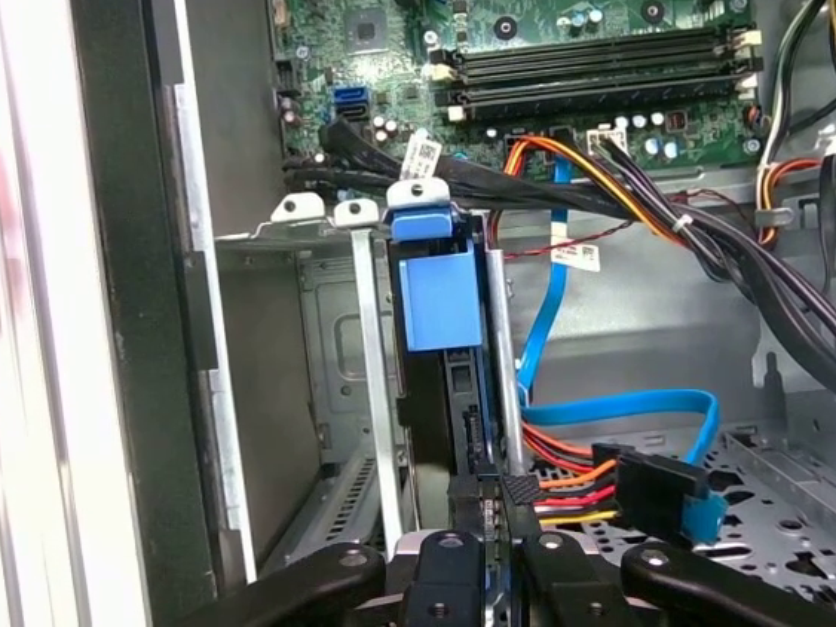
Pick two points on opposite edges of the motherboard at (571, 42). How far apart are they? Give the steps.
Real span ≈ 24.1 cm
Edges: (273, 42), (759, 42)
Span in the image = 759 - 273 = 486 px
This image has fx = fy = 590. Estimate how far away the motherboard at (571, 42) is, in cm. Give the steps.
Distance = focal length · real span / span in the image = 590 · 24.1 / 486 = 29.3 cm
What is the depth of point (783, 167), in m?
0.279
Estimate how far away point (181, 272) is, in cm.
15.4
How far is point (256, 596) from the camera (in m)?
0.094
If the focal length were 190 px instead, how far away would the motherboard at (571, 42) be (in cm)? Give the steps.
Distance = focal length · real span / span in the image = 190 · 24.1 / 486 = 9.4 cm
